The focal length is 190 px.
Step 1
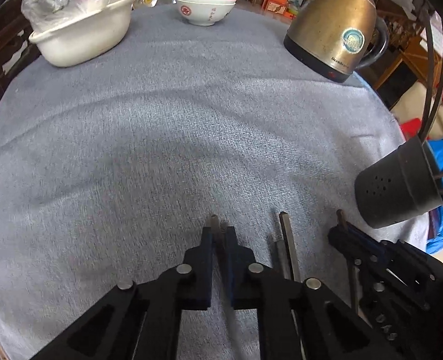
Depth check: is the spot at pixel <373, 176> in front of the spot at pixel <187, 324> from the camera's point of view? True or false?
false
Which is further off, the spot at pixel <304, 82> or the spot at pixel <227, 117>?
spot at pixel <304, 82>
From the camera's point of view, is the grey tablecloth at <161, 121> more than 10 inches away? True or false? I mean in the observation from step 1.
false
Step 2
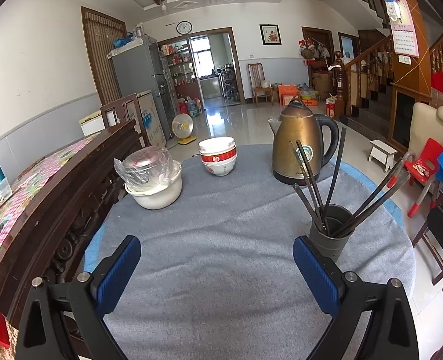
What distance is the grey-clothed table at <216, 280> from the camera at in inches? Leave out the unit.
12.7
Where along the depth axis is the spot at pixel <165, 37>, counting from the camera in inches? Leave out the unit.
132.4
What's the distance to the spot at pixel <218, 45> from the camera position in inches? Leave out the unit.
149.4
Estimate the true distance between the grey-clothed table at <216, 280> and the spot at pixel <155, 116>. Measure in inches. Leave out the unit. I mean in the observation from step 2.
97.9
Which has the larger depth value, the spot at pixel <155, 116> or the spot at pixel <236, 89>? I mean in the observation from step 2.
spot at pixel <236, 89>
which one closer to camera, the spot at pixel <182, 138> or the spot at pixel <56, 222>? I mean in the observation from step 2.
spot at pixel <56, 222>
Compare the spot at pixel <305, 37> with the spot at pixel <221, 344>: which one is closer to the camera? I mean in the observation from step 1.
spot at pixel <221, 344>
